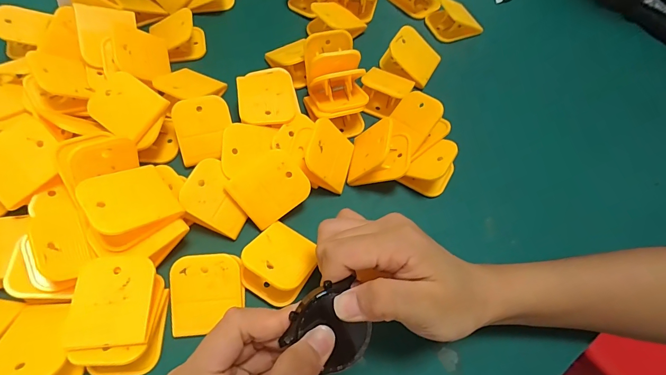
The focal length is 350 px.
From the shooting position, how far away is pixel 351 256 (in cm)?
19.2

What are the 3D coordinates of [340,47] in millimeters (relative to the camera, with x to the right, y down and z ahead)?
(7, -132, 334)

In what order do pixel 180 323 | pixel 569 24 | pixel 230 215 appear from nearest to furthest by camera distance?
pixel 180 323
pixel 230 215
pixel 569 24

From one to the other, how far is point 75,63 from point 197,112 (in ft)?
0.384

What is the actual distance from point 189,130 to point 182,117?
0.039 feet

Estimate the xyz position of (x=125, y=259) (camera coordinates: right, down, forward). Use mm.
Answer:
(-141, 49, 239)

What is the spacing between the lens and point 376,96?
0.353 m

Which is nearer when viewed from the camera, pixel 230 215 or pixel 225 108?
pixel 230 215

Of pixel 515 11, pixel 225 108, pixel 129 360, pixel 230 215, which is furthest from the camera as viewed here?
pixel 515 11

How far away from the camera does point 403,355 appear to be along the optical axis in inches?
9.97

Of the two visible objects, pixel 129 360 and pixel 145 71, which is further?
pixel 145 71

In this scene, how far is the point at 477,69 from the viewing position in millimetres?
668

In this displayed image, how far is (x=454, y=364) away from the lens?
0.251 m

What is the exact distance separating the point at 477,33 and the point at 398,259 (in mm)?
330

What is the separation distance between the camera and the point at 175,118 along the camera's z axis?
29.7 centimetres

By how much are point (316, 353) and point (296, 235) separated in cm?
11.6

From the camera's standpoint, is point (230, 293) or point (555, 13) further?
point (555, 13)

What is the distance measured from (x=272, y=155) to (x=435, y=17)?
0.278m

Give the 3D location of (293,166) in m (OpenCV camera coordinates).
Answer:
(-0.031, -0.016, 0.274)

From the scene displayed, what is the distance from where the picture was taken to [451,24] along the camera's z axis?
402 mm

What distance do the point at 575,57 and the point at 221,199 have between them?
0.553 m

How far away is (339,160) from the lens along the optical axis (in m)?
0.300

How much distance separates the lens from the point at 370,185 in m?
0.310
